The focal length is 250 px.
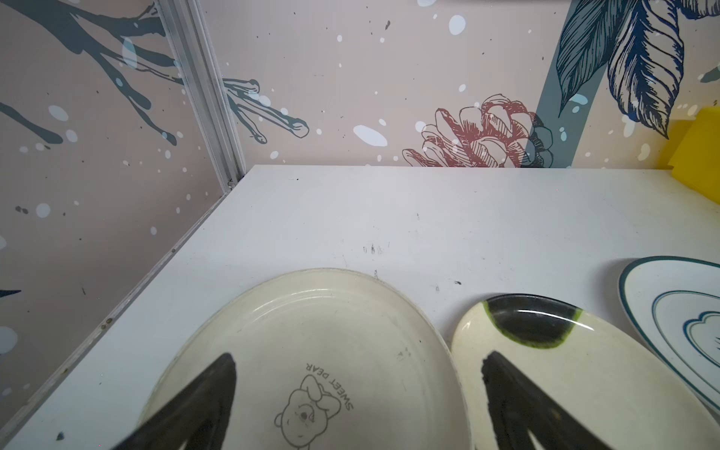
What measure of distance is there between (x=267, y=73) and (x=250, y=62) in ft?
0.10

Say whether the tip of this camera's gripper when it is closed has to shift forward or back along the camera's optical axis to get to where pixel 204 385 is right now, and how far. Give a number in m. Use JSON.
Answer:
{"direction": "back", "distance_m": 0.018}

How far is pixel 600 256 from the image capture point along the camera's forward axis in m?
0.28

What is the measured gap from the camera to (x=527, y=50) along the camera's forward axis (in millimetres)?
383

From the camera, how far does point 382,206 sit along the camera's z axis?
1.214 ft

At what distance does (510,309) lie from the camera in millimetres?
220

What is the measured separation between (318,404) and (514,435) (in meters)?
0.14

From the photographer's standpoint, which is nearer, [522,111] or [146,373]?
[146,373]

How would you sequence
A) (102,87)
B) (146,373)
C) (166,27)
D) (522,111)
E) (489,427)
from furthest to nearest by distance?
1. (522,111)
2. (166,27)
3. (102,87)
4. (146,373)
5. (489,427)

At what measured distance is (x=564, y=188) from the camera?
39.7 cm

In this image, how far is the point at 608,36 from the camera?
367mm

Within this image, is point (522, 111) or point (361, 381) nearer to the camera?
point (361, 381)

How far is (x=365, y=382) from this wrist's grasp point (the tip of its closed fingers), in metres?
0.11

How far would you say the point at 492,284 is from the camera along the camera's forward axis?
10.10 inches

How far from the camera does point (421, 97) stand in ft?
1.40

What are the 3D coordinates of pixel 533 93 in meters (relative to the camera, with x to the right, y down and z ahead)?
(0.286, -0.191, 0.412)

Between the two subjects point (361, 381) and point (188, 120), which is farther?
point (188, 120)

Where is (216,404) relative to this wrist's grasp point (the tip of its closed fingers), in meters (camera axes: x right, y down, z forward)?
(-0.045, 0.006, -0.012)

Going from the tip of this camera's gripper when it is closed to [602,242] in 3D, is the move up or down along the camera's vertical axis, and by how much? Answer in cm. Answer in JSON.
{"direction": "up", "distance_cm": 2.5}

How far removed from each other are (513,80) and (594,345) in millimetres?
370

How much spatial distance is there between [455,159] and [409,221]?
0.677ft

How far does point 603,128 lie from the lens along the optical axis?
0.43 meters

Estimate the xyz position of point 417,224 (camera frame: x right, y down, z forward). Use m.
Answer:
(0.079, 0.006, 0.334)

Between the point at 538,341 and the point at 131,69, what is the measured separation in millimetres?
520

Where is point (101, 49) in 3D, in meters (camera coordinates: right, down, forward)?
(-0.287, -0.178, 0.281)

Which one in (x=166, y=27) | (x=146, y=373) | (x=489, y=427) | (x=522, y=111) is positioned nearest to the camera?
(x=489, y=427)

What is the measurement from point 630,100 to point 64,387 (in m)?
0.76
